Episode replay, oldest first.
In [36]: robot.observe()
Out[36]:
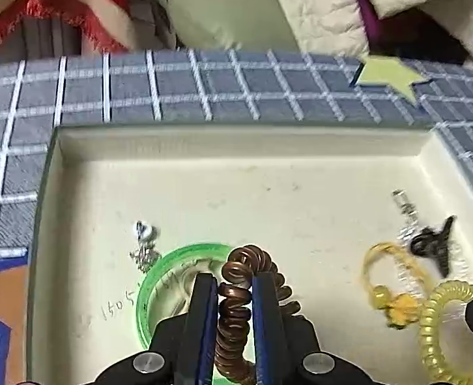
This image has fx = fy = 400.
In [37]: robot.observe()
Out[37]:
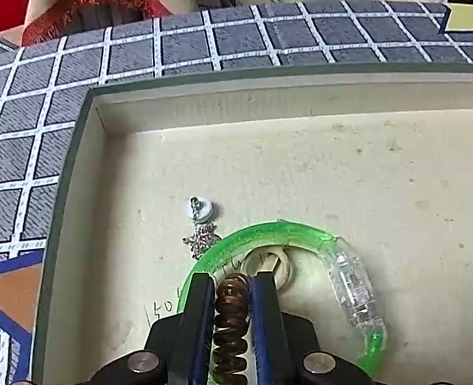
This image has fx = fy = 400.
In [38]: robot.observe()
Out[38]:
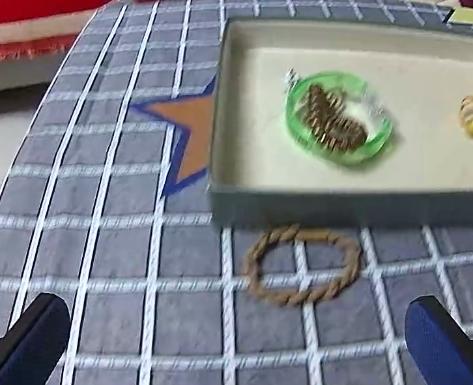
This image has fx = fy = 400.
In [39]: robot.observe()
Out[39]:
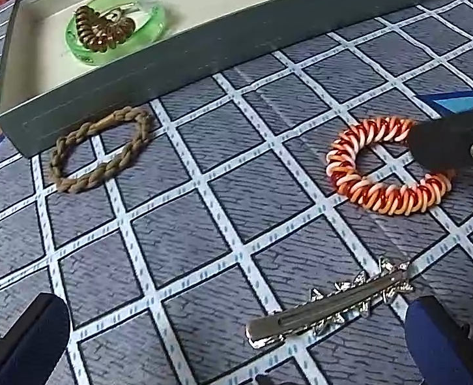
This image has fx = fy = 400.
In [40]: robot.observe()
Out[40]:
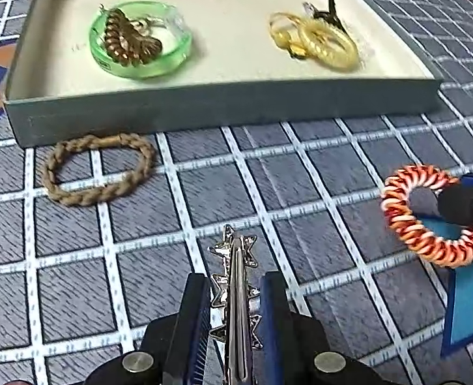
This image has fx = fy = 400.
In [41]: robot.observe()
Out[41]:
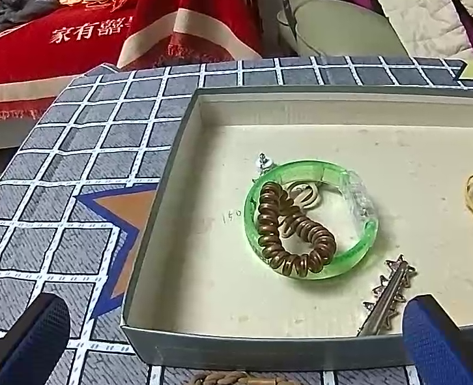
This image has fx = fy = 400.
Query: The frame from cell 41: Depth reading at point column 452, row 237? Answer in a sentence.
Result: Measured from the camera, point column 452, row 237 is 21.5 cm away.
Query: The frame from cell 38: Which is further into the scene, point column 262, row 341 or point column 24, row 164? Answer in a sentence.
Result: Of point column 262, row 341 and point column 24, row 164, the more remote from the camera is point column 24, row 164.
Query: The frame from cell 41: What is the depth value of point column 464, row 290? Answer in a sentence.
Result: Seen from the camera, point column 464, row 290 lies at a depth of 18.6 cm.
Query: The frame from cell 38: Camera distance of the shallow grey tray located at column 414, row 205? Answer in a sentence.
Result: The depth of the shallow grey tray located at column 414, row 205 is 20.5 cm.
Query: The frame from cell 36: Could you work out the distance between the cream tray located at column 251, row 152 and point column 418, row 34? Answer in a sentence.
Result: The distance from the cream tray located at column 251, row 152 to point column 418, row 34 is 56.6 cm.
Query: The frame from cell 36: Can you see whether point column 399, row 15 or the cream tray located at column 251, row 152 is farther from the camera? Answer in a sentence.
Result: Between point column 399, row 15 and the cream tray located at column 251, row 152, the more distant from the lens is point column 399, row 15.
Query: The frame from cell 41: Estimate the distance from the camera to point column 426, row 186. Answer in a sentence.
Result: From the lens, point column 426, row 186 is about 25.0 cm away.
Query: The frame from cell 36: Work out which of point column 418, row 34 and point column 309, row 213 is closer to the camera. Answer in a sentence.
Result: Of point column 418, row 34 and point column 309, row 213, nearest the camera position is point column 309, row 213.
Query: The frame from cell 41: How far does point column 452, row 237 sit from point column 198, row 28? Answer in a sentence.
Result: The actual distance between point column 198, row 28 and point column 452, row 237 is close to 75.8 cm.
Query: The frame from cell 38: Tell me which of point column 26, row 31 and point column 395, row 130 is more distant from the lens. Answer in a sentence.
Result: Seen from the camera, of point column 26, row 31 and point column 395, row 130 the further one is point column 26, row 31.
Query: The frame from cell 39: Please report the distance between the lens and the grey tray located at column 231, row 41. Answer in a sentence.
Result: The depth of the grey tray located at column 231, row 41 is 21.7 cm.
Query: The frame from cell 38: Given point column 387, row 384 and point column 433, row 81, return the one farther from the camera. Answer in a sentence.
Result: Of point column 387, row 384 and point column 433, row 81, the more distant from the viewpoint is point column 433, row 81.
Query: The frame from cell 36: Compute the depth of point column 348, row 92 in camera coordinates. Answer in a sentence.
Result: The picture puts point column 348, row 92 at a depth of 36.9 cm.
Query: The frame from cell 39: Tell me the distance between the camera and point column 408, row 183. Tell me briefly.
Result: Point column 408, row 183 sits 16.4 cm from the camera.
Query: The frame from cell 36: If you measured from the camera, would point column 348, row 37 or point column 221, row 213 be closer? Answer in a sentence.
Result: Comparing point column 348, row 37 and point column 221, row 213, the smaller distance from the camera belongs to point column 221, row 213.
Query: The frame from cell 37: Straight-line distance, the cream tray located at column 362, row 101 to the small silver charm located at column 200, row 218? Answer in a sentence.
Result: The straight-line distance between the cream tray located at column 362, row 101 and the small silver charm located at column 200, row 218 is 11.5 cm.
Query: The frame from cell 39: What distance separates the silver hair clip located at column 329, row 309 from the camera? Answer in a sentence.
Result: The camera is separated from the silver hair clip located at column 329, row 309 by 13.5 cm.
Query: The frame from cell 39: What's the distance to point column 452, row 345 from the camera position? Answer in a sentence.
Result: The camera sees point column 452, row 345 at a depth of 8.0 cm.
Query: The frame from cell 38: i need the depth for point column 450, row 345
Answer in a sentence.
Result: The distance between the lens and point column 450, row 345 is 8.0 cm.
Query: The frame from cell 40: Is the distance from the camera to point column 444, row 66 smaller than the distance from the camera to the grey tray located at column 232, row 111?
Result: no
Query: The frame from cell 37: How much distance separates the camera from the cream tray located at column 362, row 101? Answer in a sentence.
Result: The range from the camera to the cream tray located at column 362, row 101 is 21.7 cm.
